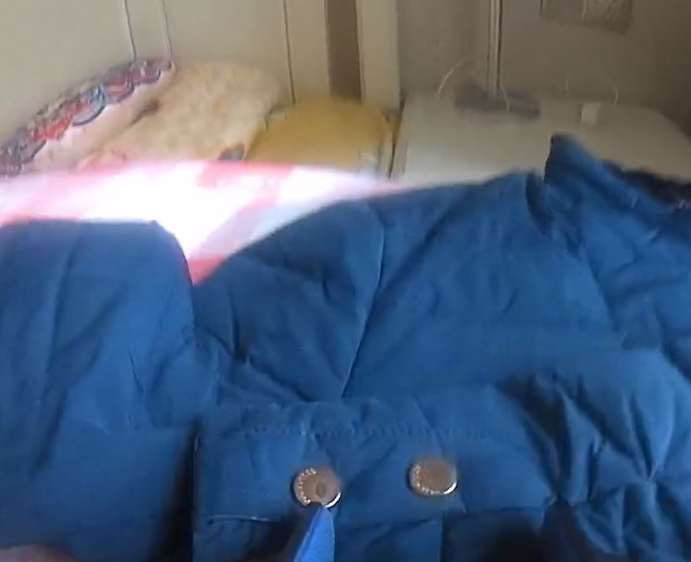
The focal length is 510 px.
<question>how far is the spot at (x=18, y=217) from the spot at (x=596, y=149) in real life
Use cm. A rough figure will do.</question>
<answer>Around 75 cm.</answer>
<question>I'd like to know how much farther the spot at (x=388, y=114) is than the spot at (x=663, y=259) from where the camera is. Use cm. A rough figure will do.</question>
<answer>Around 69 cm.</answer>
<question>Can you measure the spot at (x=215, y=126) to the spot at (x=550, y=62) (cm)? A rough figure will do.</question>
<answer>Around 62 cm.</answer>
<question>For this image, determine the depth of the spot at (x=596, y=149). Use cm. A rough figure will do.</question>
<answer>Around 72 cm.</answer>
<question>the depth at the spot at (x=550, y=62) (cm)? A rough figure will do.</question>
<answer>Around 88 cm.</answer>
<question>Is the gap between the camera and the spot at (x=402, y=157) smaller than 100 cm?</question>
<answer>Yes.</answer>
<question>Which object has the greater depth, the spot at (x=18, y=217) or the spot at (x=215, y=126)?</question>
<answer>The spot at (x=215, y=126).</answer>
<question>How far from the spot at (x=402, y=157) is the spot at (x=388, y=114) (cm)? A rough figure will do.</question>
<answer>Around 22 cm.</answer>
